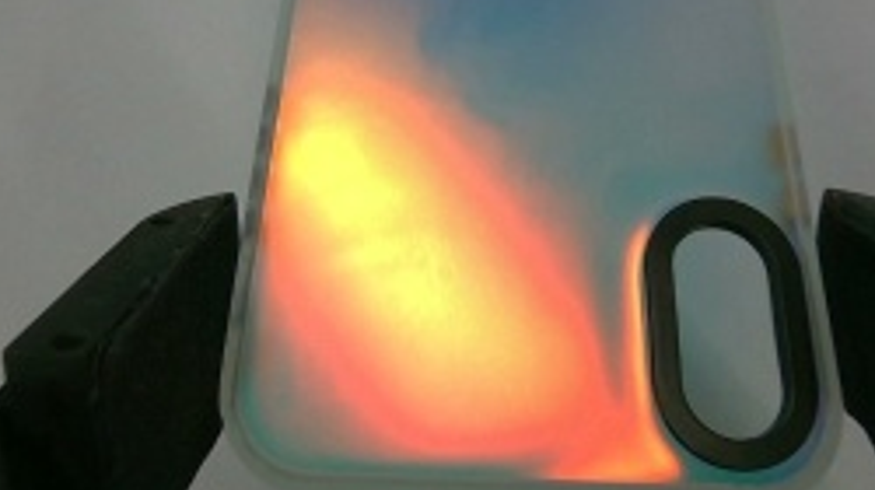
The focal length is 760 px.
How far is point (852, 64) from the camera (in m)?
0.158
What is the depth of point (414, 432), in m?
0.072
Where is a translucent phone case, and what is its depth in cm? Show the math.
Position in the image: (526, 127)
Opposite edges: (264, 138), (789, 138)
Span in pixels = 789 - 264 = 525 px
Physical span ≈ 5.9 cm
Depth = focal length × physical span / span in pixels = 760 × 5.9 / 525 = 8.5 cm
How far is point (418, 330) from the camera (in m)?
0.076
